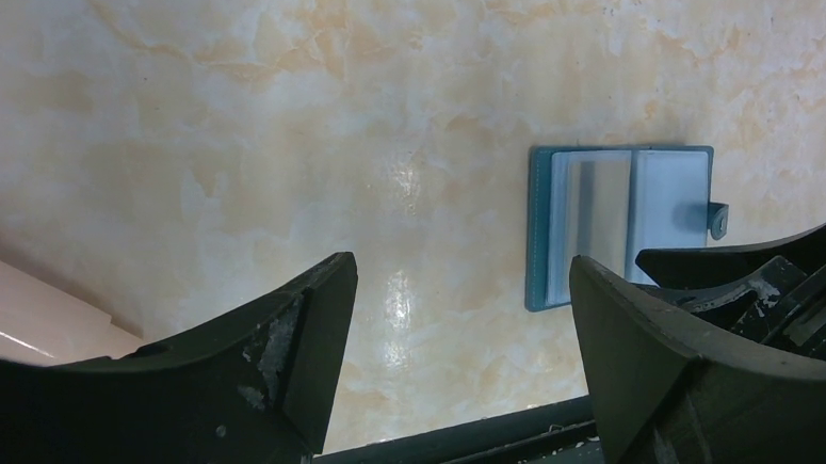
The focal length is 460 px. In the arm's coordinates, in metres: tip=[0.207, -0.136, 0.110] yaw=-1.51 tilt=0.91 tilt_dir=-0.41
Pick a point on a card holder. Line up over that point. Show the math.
Card holder: pixel (624, 219)
Spot straight below the gripper: (362, 231)
Gap right in the picture ≈ 0.181 m
Gap up in the picture ≈ -0.003 m
Picture right, in the arm's axes = (cos(yaw), sin(yaw)) = (cos(-1.51), sin(-1.51)) = (0.061, -0.998)
Picture up, in the arm's axes = (-sin(yaw), cos(yaw)) = (0.998, 0.061)
Move = gap right * picture right + gap up * picture up = 0.181 * (0.061, -0.998) + (-0.003) * (0.998, 0.061) = (0.008, -0.181) m
Goal = tip + move = (0.207, -0.136) + (0.008, -0.181) = (0.215, -0.317) m
Length of the move = sqrt(0.008^2 + (-0.181)^2) = 0.181 m
Lined up already (within 0.02 m)? 0.181 >= 0.02, so no
